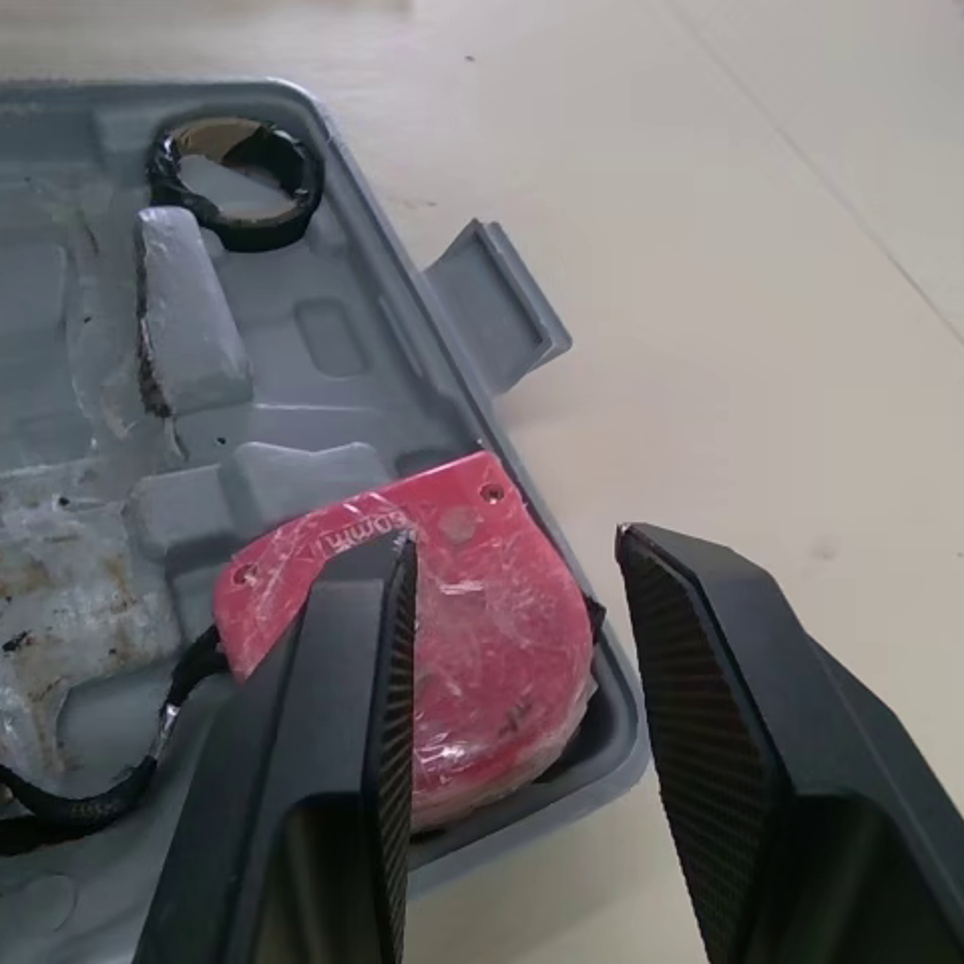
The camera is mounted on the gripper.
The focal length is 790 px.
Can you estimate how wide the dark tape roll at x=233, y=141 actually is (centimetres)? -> 4.2 centimetres
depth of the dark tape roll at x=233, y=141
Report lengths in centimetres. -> 21.0 centimetres
